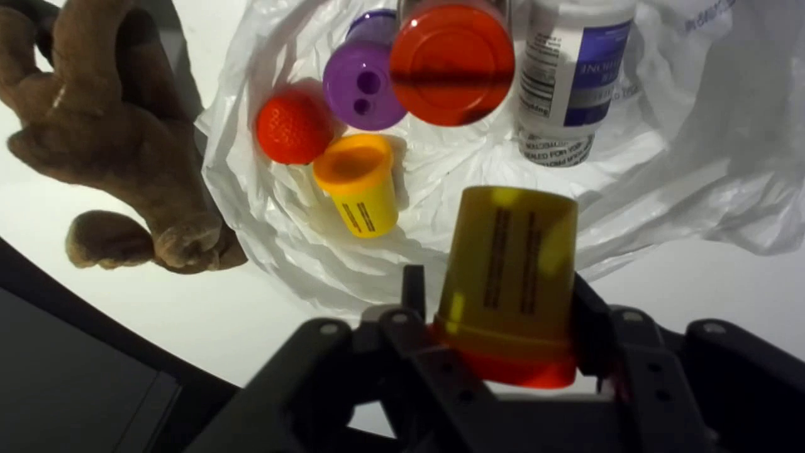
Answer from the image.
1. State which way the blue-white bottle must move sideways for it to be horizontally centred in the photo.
left
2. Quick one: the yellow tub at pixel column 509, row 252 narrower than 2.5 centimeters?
no
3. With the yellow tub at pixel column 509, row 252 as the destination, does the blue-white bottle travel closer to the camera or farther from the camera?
closer
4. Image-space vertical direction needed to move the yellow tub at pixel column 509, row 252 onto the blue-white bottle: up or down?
up
